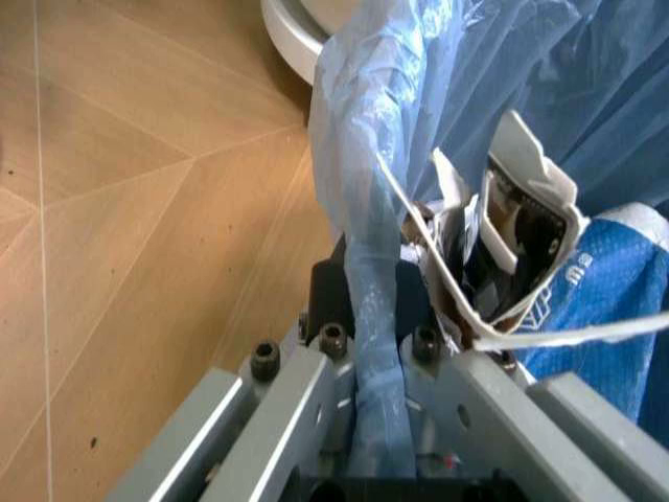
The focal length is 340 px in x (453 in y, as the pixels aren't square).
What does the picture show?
A gripper holds the bunched edge of a translucent blue plastic bag with torn packaging and other waste in it, above a wood-patterned floor.
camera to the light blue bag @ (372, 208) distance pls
106 millimeters
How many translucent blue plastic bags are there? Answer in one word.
One
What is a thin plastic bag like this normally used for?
It is normally used for holding and carrying rubbish.
